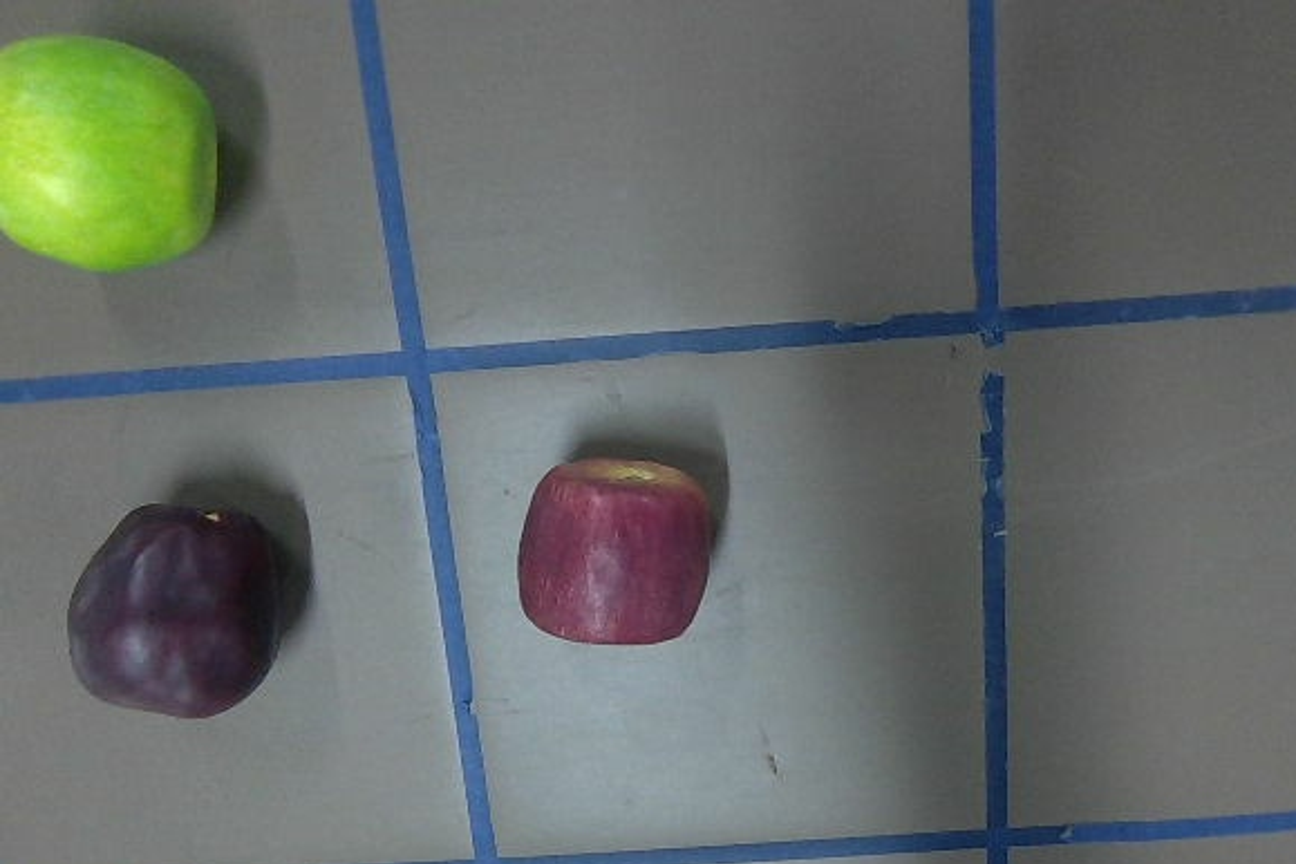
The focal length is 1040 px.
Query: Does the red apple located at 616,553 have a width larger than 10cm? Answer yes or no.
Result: No.
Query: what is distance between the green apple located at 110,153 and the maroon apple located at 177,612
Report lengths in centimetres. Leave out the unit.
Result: 16.7
